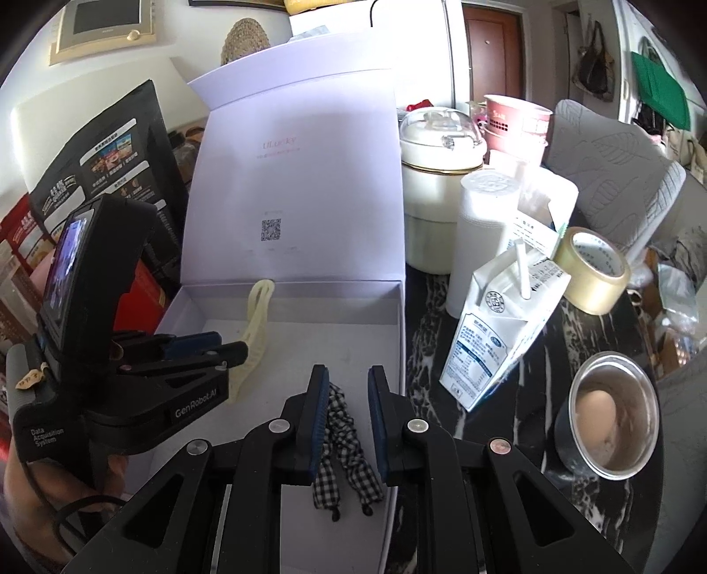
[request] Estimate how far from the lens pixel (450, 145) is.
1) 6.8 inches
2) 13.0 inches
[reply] 1
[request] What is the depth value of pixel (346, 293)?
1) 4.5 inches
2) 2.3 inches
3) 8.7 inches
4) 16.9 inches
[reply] 3
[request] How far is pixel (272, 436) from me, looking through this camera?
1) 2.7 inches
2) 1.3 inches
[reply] 1
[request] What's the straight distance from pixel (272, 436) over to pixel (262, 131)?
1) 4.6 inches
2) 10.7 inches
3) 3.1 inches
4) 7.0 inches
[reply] 2
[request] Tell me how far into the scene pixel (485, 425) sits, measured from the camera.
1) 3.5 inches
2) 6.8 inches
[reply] 2
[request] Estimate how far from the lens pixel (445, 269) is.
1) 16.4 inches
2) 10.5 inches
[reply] 2
